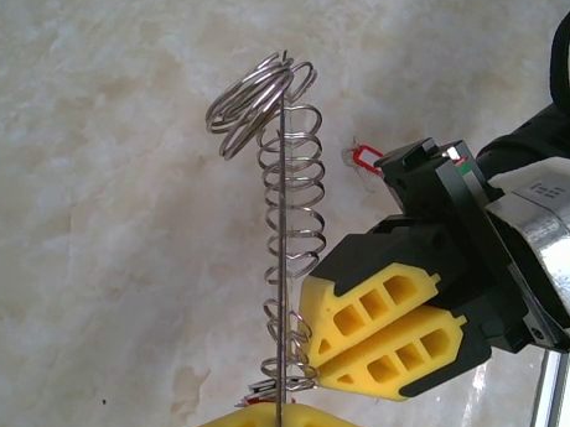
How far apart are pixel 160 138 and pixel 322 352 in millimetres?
367

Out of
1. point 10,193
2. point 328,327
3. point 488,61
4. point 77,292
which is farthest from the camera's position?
point 488,61

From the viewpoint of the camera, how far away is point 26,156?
0.483 meters

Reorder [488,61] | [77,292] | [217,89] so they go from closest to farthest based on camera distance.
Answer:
[77,292]
[217,89]
[488,61]

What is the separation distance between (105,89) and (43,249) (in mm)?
185

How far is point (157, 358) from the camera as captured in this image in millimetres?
405

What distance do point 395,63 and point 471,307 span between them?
0.425 m

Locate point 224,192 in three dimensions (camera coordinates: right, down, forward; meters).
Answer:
(-0.058, -0.020, 0.476)

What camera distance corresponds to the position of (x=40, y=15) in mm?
562

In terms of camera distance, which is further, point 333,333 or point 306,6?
point 306,6

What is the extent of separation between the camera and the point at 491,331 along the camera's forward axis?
7.32 inches

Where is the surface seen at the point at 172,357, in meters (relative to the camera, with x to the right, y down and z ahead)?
(-0.095, 0.122, 0.406)

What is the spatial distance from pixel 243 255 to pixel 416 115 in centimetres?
24.0

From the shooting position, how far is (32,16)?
56.1cm

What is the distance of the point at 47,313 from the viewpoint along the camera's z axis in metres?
0.416

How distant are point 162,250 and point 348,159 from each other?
0.671 ft

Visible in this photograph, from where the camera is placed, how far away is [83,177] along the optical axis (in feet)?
1.561

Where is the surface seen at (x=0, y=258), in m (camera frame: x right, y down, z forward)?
(-0.260, 0.041, 0.436)

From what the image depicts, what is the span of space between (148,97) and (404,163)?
15.12 inches

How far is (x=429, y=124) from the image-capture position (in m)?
0.522

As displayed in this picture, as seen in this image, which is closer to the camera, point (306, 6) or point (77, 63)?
point (77, 63)

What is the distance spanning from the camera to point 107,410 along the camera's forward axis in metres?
0.384

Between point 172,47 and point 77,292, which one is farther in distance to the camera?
point 172,47
